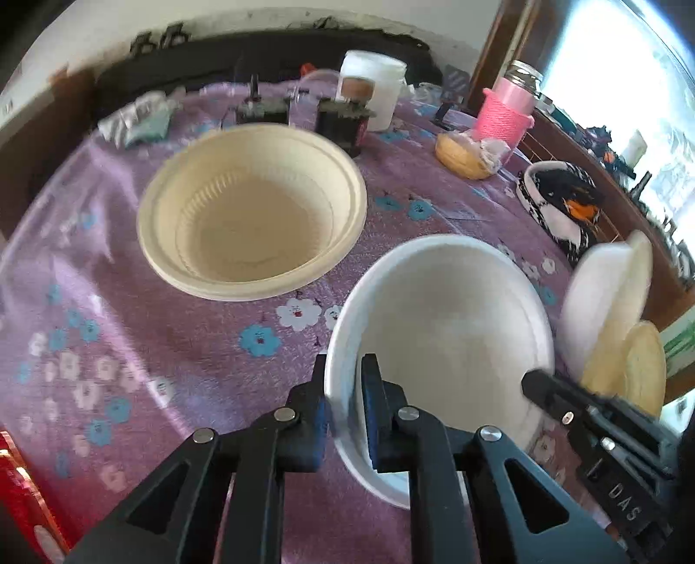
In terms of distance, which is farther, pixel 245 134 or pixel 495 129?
pixel 495 129

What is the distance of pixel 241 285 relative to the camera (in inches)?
4.64

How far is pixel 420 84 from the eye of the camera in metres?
0.873

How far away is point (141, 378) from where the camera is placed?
0.119m

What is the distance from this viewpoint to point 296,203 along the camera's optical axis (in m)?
0.194

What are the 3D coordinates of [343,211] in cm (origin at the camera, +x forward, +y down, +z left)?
(16.1, -5.1, 0.2)

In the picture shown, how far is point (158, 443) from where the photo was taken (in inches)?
4.09

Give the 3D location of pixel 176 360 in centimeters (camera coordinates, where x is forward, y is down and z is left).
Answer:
(12.8, 4.0, 9.8)

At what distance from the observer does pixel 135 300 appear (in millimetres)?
138

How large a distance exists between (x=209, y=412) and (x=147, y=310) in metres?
0.079

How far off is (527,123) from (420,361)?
1.331 ft

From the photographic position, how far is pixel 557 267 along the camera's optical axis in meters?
0.244

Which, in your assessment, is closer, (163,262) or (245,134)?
(163,262)

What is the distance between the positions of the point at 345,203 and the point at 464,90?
15.89 inches

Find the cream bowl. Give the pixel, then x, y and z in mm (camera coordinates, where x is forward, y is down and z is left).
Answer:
(252, 213), at (192, -61, 73)

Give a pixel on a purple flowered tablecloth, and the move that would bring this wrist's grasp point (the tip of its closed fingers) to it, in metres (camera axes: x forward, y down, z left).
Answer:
(195, 347), offset (0.007, -0.002, 0.089)

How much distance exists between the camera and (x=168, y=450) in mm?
104

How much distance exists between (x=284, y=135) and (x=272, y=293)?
5.20 inches

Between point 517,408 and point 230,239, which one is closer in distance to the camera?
point 517,408
